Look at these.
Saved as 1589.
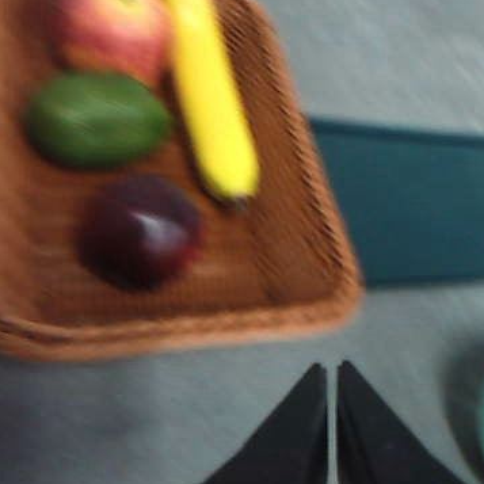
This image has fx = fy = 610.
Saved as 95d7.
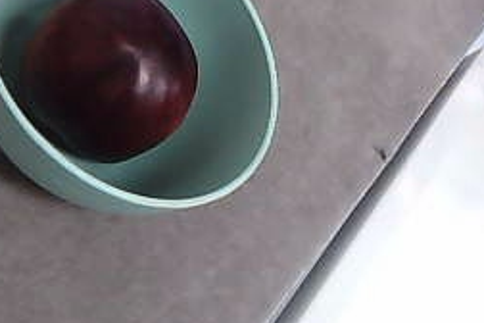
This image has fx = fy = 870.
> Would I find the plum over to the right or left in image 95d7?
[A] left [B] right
A
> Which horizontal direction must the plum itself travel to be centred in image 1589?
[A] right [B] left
A
